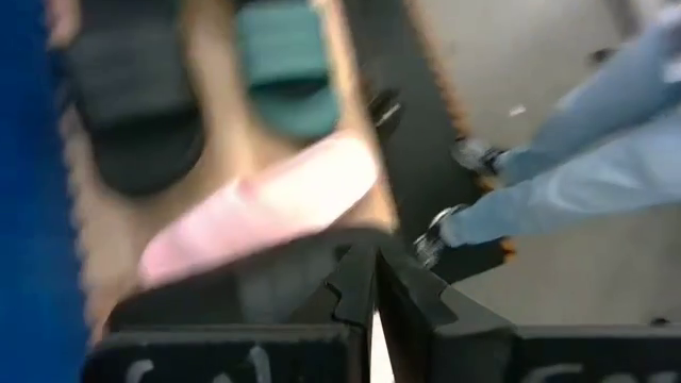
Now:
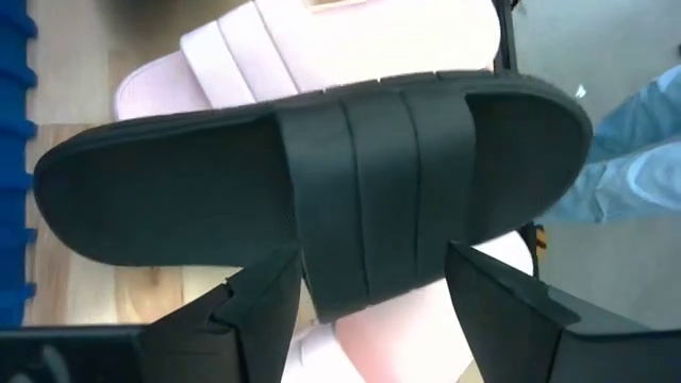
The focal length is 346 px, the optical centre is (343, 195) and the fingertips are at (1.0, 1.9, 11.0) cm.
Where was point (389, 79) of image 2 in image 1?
[295, 242]
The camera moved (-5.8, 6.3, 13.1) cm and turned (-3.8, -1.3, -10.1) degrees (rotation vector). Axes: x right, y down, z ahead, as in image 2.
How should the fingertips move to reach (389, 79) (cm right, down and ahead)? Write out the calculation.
Match in image 1: (295, 242)
Lens distortion: small
Without the rotation = (295, 242) rotated by (3.8, 1.3, 10.1) degrees = (298, 210)
Disparity in y = 210 - 79 = 131 px
Pixels from centre = 210 - 195 = 15 px
Depth = (focal length * move down - pixels from centre * move ahead) / disparity = (346 * 6.3 - 15 * 13.1) / 131 = (2179.8 - 196.5) / 131 = 1983.3 / 131 = 15.1 cm
Right of the camera = (x - centre x) * depth / focal length = (389 - 343) * 15.1 / 346 = 2.0 cm
Down from the camera = (y - centre y) * depth / focal length = (79 - 195) * 15.1 / 346 = -5.1 cm
Offset = (right, down, depth) - fingertips = (2.0, -5.1, 15.1) - (1.0, 1.9, 11.0) = (1.0, -7.0, 4.1) cm
Between the fingers? no
